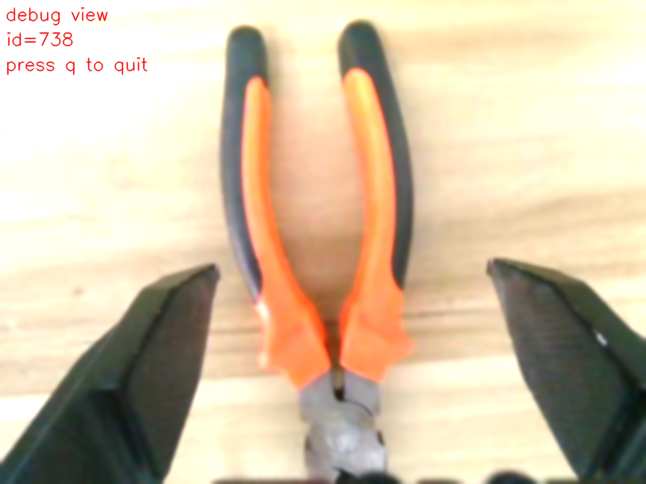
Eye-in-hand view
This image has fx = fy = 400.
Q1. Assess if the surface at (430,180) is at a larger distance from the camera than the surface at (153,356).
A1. Yes

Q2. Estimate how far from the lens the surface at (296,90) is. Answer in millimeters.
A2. Maybe 128 millimetres.

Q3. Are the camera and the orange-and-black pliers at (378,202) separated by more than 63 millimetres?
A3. Yes

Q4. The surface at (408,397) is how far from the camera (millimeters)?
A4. The camera is 134 millimetres from the surface at (408,397).

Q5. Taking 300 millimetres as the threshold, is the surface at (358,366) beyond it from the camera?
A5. No

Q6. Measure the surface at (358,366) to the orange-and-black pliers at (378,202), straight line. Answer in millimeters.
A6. roughly 48 millimetres

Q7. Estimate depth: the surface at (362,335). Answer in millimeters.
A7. The surface at (362,335) sits about 115 millimetres away.

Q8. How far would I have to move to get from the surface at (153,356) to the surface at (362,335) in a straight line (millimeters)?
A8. That's roughly 63 millimetres.

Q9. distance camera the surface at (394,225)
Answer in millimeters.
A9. About 116 millimetres from the camera.

